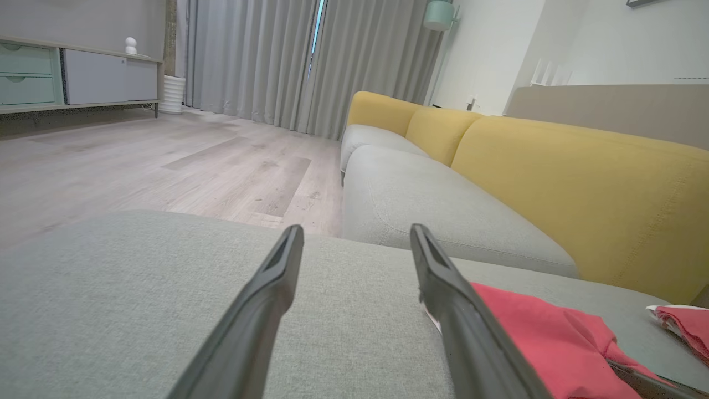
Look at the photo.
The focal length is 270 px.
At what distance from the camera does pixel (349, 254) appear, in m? around 0.369 metres
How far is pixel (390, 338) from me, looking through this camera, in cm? around 23.9 centimetres
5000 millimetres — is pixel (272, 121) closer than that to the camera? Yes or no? yes
